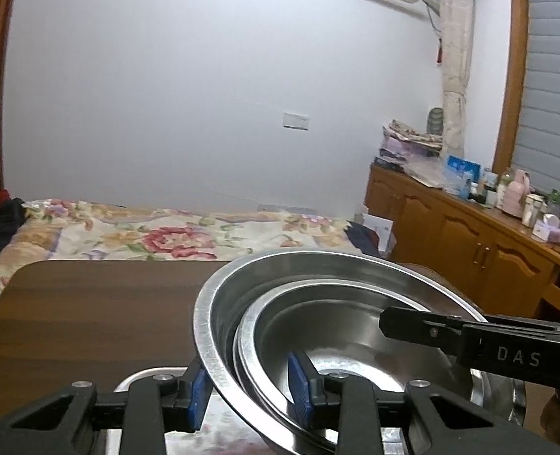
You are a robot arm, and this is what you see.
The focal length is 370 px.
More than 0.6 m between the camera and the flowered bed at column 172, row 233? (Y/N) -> Y
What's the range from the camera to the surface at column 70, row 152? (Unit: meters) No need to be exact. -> approx. 1.9 m
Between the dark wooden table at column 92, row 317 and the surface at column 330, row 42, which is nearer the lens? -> the dark wooden table at column 92, row 317
